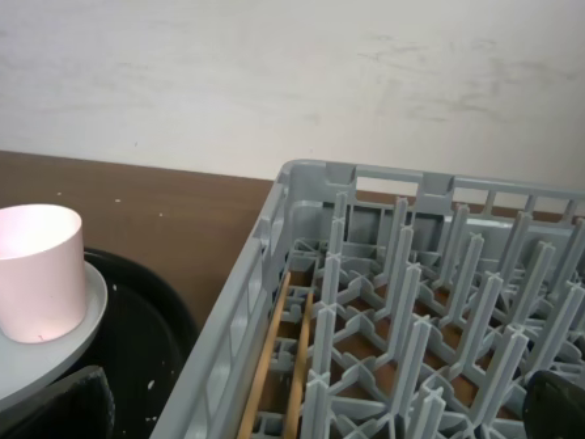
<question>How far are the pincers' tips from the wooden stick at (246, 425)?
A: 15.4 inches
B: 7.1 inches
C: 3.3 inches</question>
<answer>B</answer>
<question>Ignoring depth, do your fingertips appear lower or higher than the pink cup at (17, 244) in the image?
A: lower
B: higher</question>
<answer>A</answer>
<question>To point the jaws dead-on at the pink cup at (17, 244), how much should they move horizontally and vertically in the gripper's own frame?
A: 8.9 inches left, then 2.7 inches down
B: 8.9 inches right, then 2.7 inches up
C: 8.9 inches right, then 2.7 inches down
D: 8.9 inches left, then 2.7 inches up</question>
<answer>A</answer>
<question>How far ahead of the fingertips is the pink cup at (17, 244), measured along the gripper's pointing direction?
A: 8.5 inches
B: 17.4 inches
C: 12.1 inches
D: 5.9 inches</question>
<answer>A</answer>
